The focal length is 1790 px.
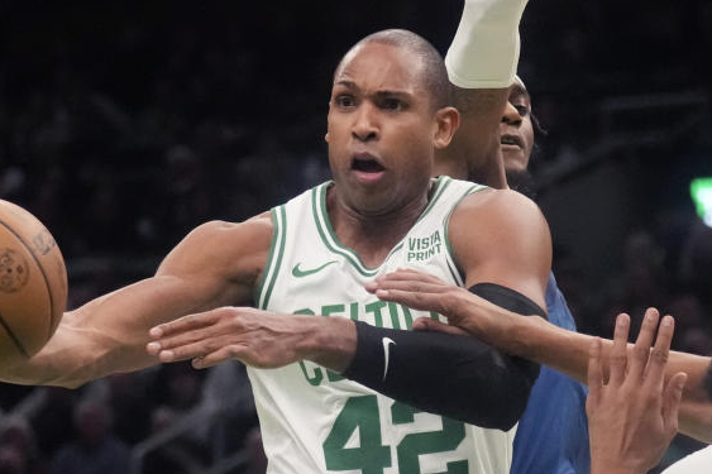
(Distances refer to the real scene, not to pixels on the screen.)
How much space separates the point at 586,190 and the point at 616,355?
32.3ft

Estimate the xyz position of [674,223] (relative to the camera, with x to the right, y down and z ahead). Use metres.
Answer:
(2.19, -0.10, 12.28)

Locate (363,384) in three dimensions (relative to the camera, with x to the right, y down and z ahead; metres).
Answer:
(0.02, 0.31, 3.80)

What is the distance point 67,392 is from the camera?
40.6 feet

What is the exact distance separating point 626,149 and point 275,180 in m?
2.70

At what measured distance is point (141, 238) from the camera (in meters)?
14.3

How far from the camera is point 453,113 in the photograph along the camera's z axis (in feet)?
14.7

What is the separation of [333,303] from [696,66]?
34.6 feet

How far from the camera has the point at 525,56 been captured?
614 inches

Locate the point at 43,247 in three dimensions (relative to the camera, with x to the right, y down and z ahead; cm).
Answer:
(-69, 2, 396)

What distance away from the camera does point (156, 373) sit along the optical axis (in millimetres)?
12541

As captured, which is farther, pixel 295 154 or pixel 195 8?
pixel 195 8

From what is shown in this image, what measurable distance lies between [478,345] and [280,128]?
12.0 meters

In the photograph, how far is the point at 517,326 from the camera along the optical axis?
393 cm

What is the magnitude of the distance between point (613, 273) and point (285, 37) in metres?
5.52

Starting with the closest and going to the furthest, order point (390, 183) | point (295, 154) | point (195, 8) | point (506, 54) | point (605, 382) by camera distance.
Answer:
point (605, 382), point (390, 183), point (506, 54), point (295, 154), point (195, 8)

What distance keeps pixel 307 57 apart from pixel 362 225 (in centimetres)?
1272

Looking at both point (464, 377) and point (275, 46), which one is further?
point (275, 46)

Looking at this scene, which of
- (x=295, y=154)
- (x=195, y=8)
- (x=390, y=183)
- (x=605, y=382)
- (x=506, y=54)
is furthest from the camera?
(x=195, y=8)

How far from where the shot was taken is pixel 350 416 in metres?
4.02

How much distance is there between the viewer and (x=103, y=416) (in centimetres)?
1149

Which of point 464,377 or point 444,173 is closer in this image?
point 464,377

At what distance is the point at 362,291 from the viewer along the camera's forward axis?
13.6 feet
